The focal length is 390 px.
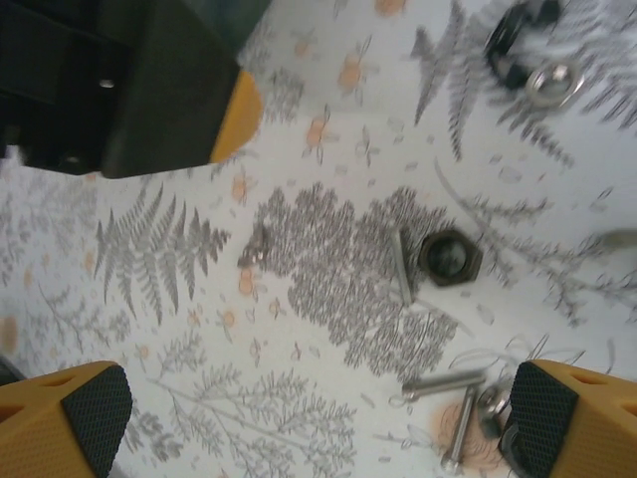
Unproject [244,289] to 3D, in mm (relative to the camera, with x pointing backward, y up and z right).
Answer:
(-238, -31, -46)

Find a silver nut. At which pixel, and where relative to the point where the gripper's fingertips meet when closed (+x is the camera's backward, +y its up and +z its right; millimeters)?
(554, 82), offset (-59, 95, 92)

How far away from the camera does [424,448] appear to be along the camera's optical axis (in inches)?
6.79

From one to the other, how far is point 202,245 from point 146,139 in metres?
0.142

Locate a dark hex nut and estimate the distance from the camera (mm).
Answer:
(450, 257), 174 mm

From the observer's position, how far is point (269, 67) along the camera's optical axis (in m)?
0.244

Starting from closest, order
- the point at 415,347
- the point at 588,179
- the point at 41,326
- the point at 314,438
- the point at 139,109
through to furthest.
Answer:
1. the point at 139,109
2. the point at 588,179
3. the point at 415,347
4. the point at 314,438
5. the point at 41,326

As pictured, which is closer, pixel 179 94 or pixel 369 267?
pixel 179 94

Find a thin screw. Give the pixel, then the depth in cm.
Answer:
(400, 265), 18.1 cm

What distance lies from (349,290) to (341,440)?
7.5cm

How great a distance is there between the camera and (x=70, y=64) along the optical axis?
9.6 cm

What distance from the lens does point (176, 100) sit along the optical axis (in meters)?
0.125

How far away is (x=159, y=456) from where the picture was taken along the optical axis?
0.265 meters

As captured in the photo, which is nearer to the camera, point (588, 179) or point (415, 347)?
point (588, 179)

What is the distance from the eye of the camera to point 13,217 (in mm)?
428

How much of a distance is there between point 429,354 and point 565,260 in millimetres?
68

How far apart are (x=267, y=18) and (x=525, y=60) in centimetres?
16.0

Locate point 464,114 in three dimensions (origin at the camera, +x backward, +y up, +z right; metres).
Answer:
(-0.177, 0.056, 0.066)

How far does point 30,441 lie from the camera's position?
0.210ft

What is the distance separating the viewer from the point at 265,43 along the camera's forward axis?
24.8cm
